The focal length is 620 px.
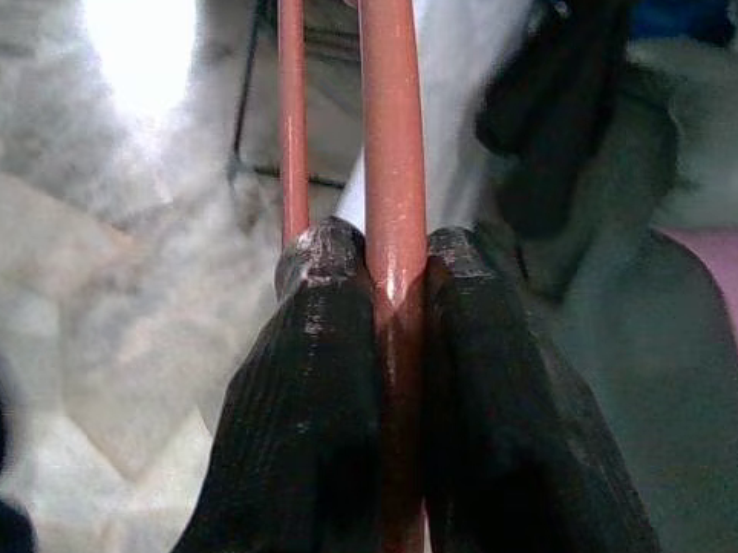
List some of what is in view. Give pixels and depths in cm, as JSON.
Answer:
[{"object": "bar", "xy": [392, 183], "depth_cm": 9.0}]

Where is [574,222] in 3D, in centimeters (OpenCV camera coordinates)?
(34.4, -9.1, 105.3)

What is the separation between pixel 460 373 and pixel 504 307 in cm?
1.1

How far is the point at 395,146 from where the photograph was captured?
0.302ft

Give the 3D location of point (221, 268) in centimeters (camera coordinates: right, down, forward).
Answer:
(-26.2, -1.4, 108.5)

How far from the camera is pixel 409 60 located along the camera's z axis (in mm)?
97

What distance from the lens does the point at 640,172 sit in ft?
2.868

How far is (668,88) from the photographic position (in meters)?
0.871

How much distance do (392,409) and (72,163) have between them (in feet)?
4.195

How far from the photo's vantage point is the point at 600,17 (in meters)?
0.762

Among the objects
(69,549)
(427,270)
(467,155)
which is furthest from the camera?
(467,155)

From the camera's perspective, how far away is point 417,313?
3.28 inches

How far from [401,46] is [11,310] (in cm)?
98.6

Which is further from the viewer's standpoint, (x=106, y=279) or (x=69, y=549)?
(x=106, y=279)

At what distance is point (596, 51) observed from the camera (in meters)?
0.774

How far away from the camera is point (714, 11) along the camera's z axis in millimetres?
1002

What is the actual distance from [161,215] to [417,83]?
3.686ft

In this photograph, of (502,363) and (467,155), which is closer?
(502,363)
